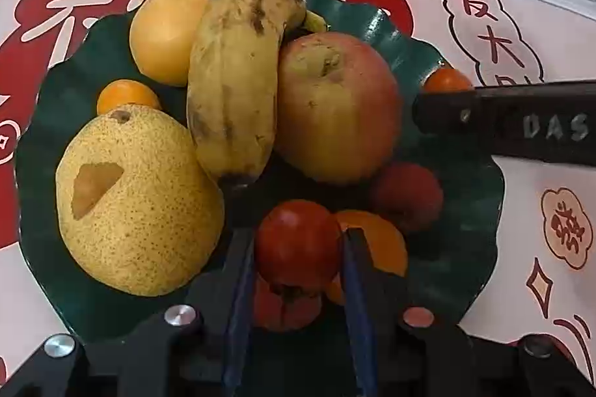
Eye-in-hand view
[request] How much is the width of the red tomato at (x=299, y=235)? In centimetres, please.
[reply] 2.5 centimeters
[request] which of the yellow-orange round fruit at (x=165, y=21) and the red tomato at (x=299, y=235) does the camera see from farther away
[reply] the yellow-orange round fruit
